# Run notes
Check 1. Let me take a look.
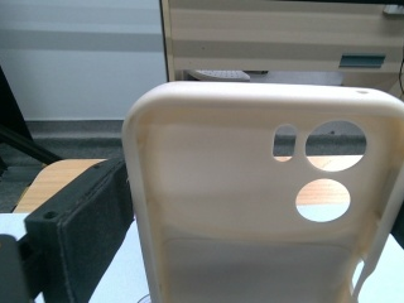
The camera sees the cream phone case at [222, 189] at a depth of 8.4 centimeters.
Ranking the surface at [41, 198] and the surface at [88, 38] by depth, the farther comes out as the surface at [88, 38].
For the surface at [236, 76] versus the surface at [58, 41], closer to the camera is the surface at [58, 41].
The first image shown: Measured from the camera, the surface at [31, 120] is 142.0 centimeters away.
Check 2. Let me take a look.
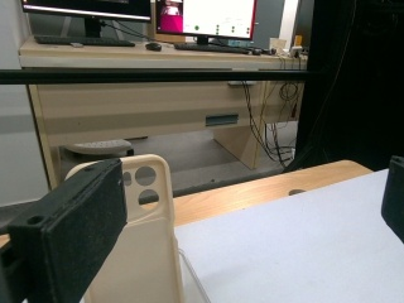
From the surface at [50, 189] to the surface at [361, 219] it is 136.8 centimeters.
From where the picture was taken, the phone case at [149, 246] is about 24.9 centimeters away.
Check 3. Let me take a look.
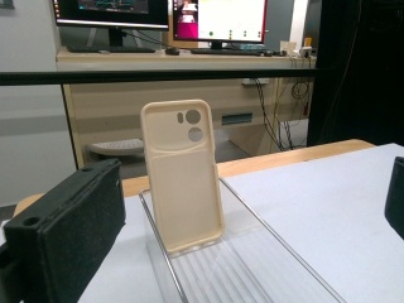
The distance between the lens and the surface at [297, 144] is 201.6 centimeters.
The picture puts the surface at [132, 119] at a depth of 147.7 centimeters.
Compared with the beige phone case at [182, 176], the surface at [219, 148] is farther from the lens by 191.5 centimeters.
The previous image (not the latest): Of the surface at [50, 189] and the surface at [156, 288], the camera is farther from the surface at [50, 189].
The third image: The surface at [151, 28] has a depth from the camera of 169.7 centimeters.
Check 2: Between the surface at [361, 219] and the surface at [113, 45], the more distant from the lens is the surface at [113, 45].
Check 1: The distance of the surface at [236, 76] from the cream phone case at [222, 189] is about 175.6 centimeters.
